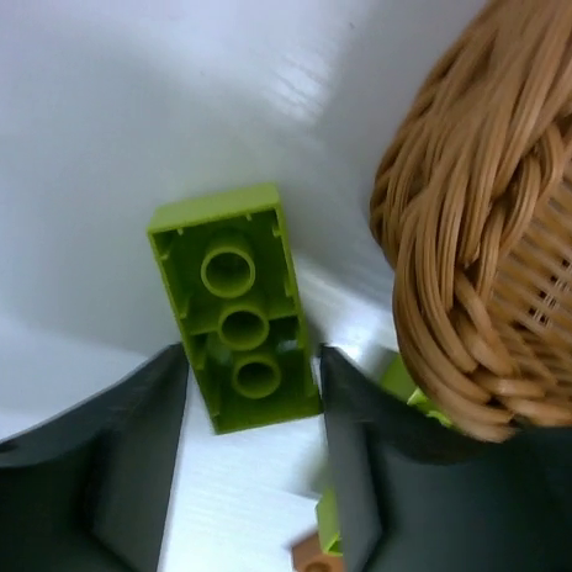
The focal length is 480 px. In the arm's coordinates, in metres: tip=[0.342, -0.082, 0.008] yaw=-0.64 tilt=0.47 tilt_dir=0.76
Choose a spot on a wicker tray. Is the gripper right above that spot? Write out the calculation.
Wicker tray: pixel (517, 206)
Going straight down, the gripper lands at: (251, 356)
Gap right in the picture ~ 0.039 m
Gap up in the picture ~ 0.059 m
Picture right, in the arm's axes = (cos(yaw), sin(yaw)) = (cos(-0.64), sin(-0.64)) = (0.802, -0.597)
Picture up, in the arm's axes = (-sin(yaw), cos(yaw)) = (0.597, 0.802)
Move = gap right * picture right + gap up * picture up = 0.039 * (0.802, -0.597) + 0.059 * (0.597, 0.802) = (0.067, 0.024) m
Target = tip + move = (0.342, -0.082) + (0.067, 0.024) = (0.409, -0.058) m
Length of the move = sqrt(0.067**2 + 0.024**2) = 0.071 m
Lined up (within 0.02 m)? 0.071 >= 0.02, so no
